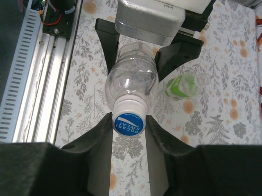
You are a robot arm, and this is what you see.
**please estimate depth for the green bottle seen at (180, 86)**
Maybe 41 cm.

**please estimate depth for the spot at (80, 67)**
Maybe 45 cm.

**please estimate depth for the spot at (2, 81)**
Maybe 39 cm.

